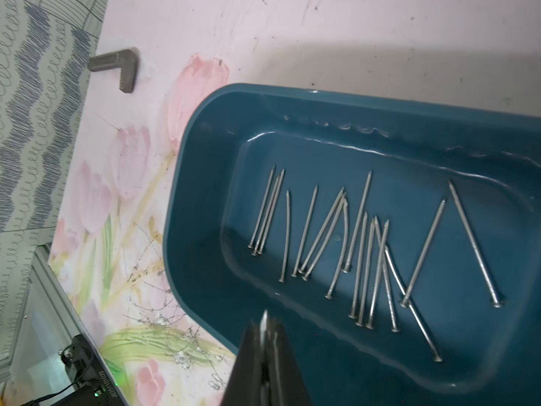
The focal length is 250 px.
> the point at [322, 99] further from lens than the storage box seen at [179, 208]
nope
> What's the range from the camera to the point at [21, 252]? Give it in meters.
It's about 0.466 meters away.
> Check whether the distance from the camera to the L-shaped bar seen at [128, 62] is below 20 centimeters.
nope
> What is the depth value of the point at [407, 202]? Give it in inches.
I'd say 6.9 inches.
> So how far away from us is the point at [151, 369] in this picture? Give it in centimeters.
Depth: 31.7 centimeters.
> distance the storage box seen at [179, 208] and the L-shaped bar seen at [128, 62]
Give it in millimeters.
233 millimeters
